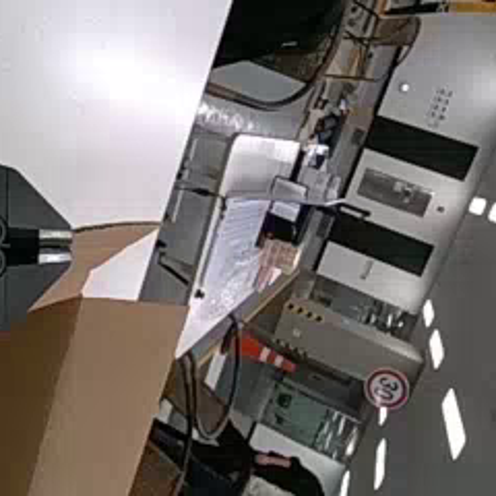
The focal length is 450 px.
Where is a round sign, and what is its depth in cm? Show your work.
Pixel: (387, 387)
Endpoints: (364, 388), (408, 388)
Span in pixels = 408 − 364 = 44 px
Actual span ≈ 44.5 cm
Depth = focal length × actual span ÷ span in pixels = 450 × 44.5 ÷ 44 = 455.1 cm
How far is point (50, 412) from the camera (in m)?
0.243
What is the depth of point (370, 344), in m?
7.889
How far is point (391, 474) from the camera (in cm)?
660.0
